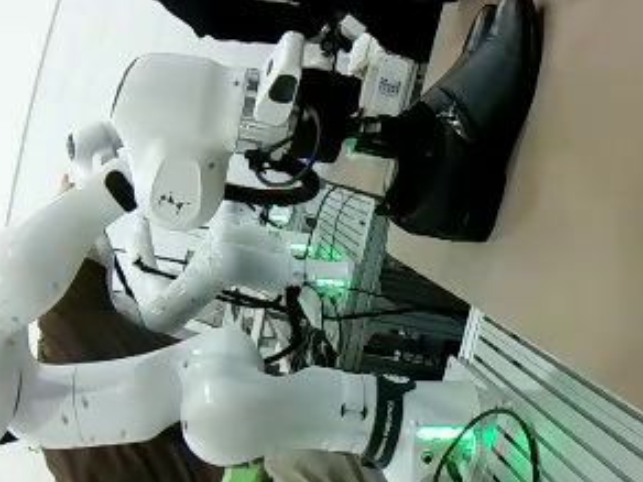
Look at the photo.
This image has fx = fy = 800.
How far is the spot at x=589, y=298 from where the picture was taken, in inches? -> That's 21.9 inches.
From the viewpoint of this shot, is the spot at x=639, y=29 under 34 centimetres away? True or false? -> false
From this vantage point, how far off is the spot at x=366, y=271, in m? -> It's 2.068 metres away.
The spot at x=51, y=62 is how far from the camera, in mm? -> Its depth is about 4882 millimetres.
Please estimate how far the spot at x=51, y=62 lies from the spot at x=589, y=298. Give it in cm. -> Roughly 489.1 centimetres.
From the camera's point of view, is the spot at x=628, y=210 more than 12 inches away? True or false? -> true
